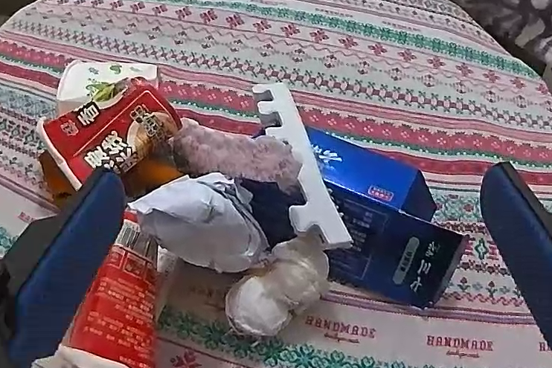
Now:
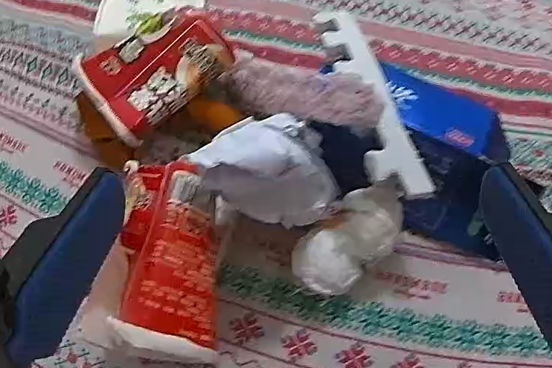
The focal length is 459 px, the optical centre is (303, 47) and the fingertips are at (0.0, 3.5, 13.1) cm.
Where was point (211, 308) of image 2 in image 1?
[150, 341]
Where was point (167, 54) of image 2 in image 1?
[119, 119]
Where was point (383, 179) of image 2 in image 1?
[305, 231]
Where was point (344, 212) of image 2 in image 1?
[274, 263]
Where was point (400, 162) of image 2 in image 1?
[320, 215]
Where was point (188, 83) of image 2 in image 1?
[137, 146]
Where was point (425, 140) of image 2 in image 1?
[349, 197]
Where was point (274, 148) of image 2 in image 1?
[201, 198]
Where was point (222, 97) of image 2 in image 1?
[171, 161]
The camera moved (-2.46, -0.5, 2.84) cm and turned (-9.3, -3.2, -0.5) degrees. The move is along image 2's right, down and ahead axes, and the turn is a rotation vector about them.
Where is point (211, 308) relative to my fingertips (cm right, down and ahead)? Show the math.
Match in image 1: (150, 341)
Lens distortion: too large to triangulate
Estimated depth ~ 19.3 cm
Right of the camera ~ -4.5 cm
Down from the camera ~ 12.6 cm
Offset = (right, down, depth) - fingertips = (-4.5, 12.6, 19.3) - (0.0, 3.5, 13.1) = (-4.5, 9.1, 6.2) cm
If I closed now, would that point be between the fingertips? no
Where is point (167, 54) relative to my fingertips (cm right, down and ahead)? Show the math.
Match in image 1: (119, 119)
Lens distortion: too large to triangulate
Estimated depth ~ 28.2 cm
Right of the camera ~ -8.7 cm
Down from the camera ~ 0.4 cm
Offset = (right, down, depth) - fingertips = (-8.7, 0.4, 28.2) - (0.0, 3.5, 13.1) = (-8.7, -3.1, 15.1) cm
If I closed now, would that point be between the fingertips? no
